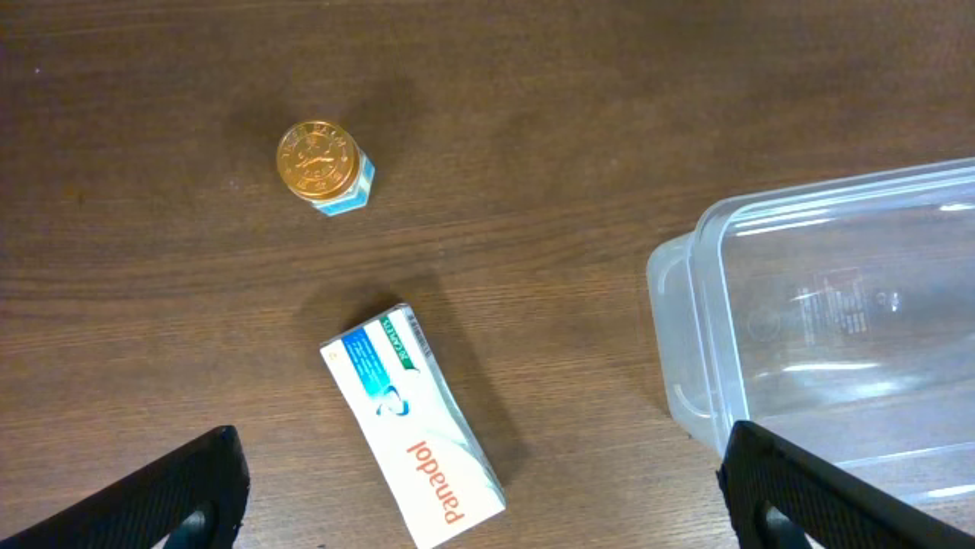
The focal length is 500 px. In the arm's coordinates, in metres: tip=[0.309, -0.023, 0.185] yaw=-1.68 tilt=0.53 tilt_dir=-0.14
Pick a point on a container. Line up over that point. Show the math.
Container: pixel (814, 287)
Where the gripper would land: (479, 358)
Offset right in the image ≈ 0.203 m
Offset up in the image ≈ 0.044 m
Image right, in the arm's axes = (cos(yaw), sin(yaw)) = (cos(-1.68), sin(-1.68)) = (-0.109, -0.994)
Image up, in the arm's axes = (-sin(yaw), cos(yaw)) = (0.994, -0.109)
Move = offset right * image right + offset up * image up = 0.203 * (-0.109, -0.994) + 0.044 * (0.994, -0.109) = (0.022, -0.207) m
Target = tip + move = (0.309, -0.023) + (0.022, -0.207) = (0.331, -0.230) m
Distance to move = sqrt(0.022^2 + (-0.207)^2) = 0.208 m
Lined up to begin with (within 0.02 m)? 0.208 >= 0.02, so no
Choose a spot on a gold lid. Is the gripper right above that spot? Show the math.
Gold lid: pixel (320, 160)
Where the gripper would land: (479, 358)
Offset right in the image ≈ -0.079 m
Offset up in the image ≈ 0.100 m
Image right, in the arm's axes = (cos(yaw), sin(yaw)) = (cos(-1.68), sin(-1.68)) = (-0.109, -0.994)
Image up, in the arm's axes = (-sin(yaw), cos(yaw)) = (0.994, -0.109)
Move = offset right * image right + offset up * image up = -0.079 * (-0.109, -0.994) + 0.100 * (0.994, -0.109) = (0.108, 0.068) m
Target = tip + move = (0.309, -0.023) + (0.108, 0.068) = (0.417, 0.045) m
Distance to move = sqrt(0.108^2 + 0.068^2) = 0.128 m
Lined up (within 0.02 m)? 0.128 >= 0.02, so no
